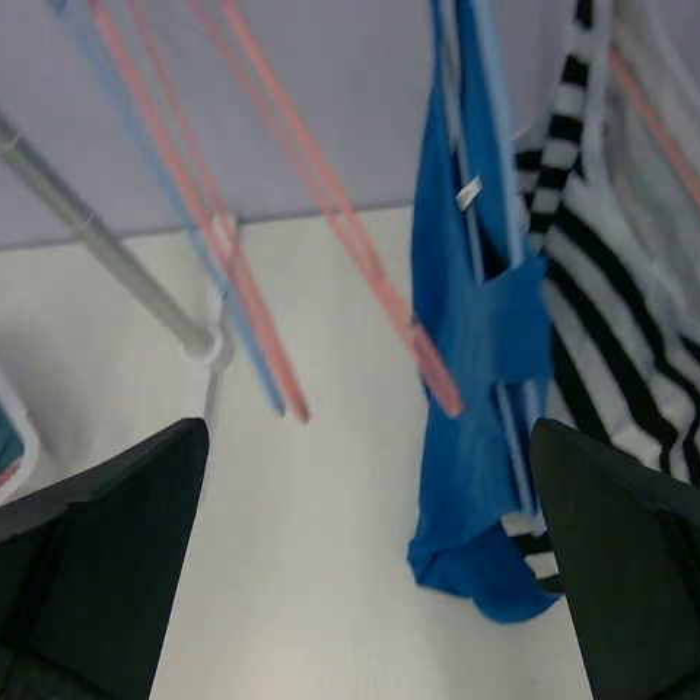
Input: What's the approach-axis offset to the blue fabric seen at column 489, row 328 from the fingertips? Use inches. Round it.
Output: About 3 inches along the axis.
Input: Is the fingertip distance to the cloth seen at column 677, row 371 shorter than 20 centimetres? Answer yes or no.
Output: no
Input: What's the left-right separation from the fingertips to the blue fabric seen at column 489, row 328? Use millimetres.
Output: Estimate: 50 millimetres right.
